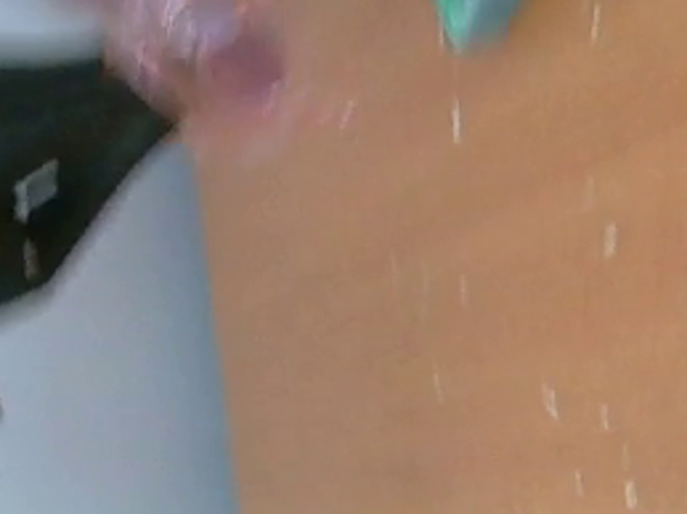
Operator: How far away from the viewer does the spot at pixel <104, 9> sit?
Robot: about 20 centimetres
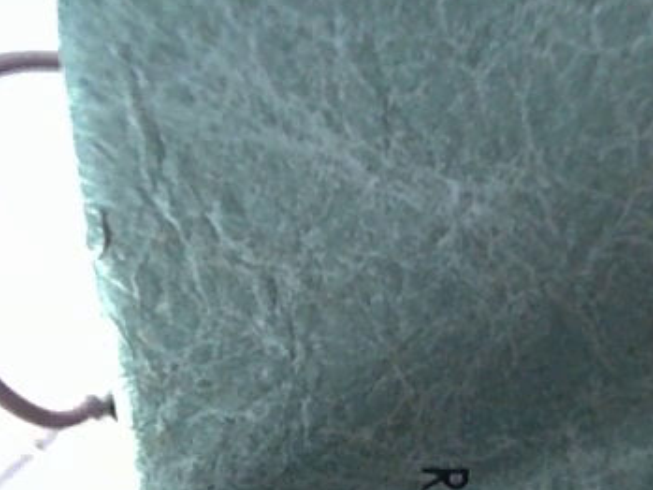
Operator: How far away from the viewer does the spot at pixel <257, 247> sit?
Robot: about 6 centimetres
